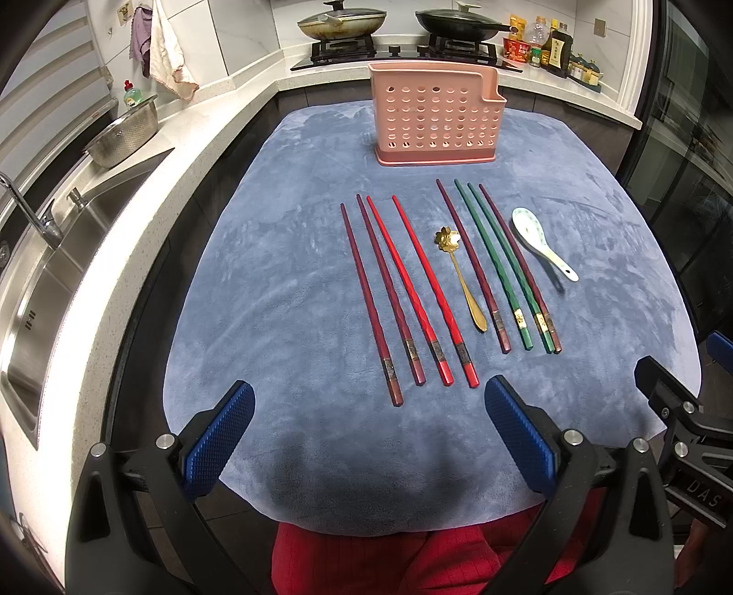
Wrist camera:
Determine the distance from the point at (x=354, y=439) to the point at (x=352, y=285). In centimeters, please.

14.3

Is it the case that the point at (x=414, y=462) is closer to the camera than the point at (x=139, y=355)?

yes

I want the one farther from the camera, the point at (x=439, y=413) or the point at (x=547, y=105).

point at (x=547, y=105)

What's the depth of the point at (x=361, y=372) in this frame, in centimeters?

22.9

Let me check the distance from the point at (x=439, y=413) to the point at (x=139, y=355). In centimeters, please.

33.9

How much distance lies between the point at (x=361, y=372) and the point at (x=414, y=462), point to point, in centimeters?

8.7

Does the point at (x=352, y=285) or the point at (x=354, y=439) sit farther from the camera?

point at (x=352, y=285)

